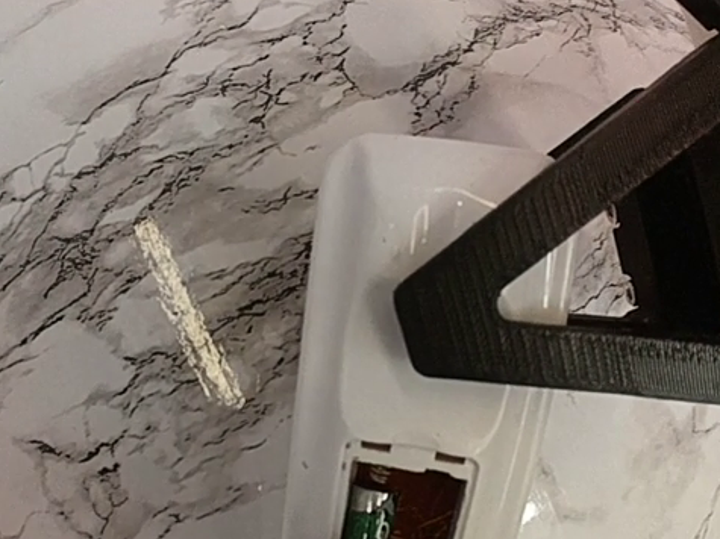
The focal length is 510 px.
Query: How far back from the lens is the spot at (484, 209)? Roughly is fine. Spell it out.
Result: Eight centimetres
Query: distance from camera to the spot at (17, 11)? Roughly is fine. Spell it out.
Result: Seventeen centimetres
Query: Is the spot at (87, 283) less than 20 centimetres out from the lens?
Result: Yes
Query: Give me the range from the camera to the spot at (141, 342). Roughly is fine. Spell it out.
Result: Fourteen centimetres
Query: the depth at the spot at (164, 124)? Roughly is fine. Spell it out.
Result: Sixteen centimetres
